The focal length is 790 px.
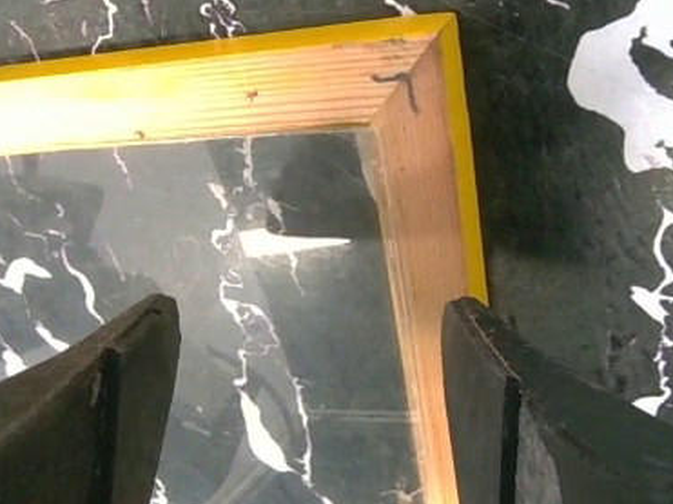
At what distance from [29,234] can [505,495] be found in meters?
0.152

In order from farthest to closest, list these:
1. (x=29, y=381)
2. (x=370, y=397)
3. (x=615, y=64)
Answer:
1. (x=370, y=397)
2. (x=615, y=64)
3. (x=29, y=381)

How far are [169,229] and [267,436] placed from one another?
0.206 ft

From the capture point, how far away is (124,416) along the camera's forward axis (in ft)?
0.364

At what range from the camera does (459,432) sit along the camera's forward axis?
0.409ft

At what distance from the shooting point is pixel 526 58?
5.89 inches

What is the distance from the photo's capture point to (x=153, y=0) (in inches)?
6.54

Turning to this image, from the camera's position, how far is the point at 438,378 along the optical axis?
188mm

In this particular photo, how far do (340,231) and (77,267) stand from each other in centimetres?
7.4

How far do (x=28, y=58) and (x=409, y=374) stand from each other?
11.6 centimetres

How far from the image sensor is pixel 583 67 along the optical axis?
14.8cm

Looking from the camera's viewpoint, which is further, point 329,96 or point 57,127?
point 57,127

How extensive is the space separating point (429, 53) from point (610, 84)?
0.115 feet

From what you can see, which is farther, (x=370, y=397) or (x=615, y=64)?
(x=370, y=397)

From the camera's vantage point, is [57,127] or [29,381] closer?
[29,381]

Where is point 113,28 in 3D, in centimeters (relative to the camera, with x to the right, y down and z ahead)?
(-4.9, -4.9, 17.1)

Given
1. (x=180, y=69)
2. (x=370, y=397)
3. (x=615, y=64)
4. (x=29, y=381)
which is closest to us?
(x=29, y=381)

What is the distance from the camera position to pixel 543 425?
84 mm

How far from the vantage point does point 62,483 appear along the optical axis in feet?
0.286

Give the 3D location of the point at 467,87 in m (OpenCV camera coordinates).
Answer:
(0.026, -0.033, 0.156)

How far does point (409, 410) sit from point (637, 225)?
2.84 inches

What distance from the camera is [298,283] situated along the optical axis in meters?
0.188

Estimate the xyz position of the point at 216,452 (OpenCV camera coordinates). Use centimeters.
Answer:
(-3.3, 5.5, 22.1)
